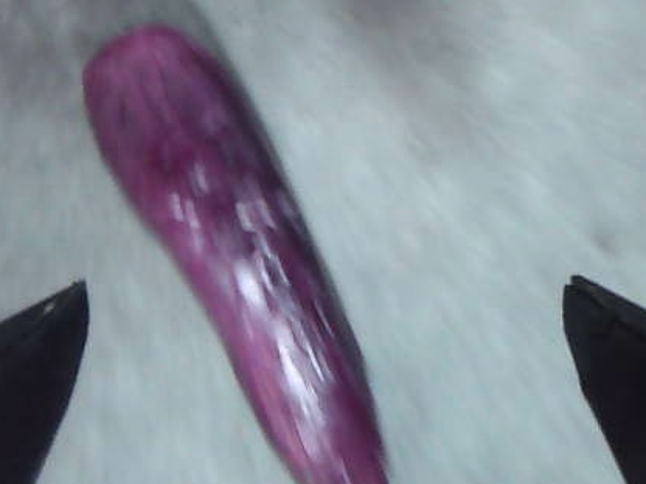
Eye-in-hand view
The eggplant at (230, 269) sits 50 mm from the gripper's fingertips.
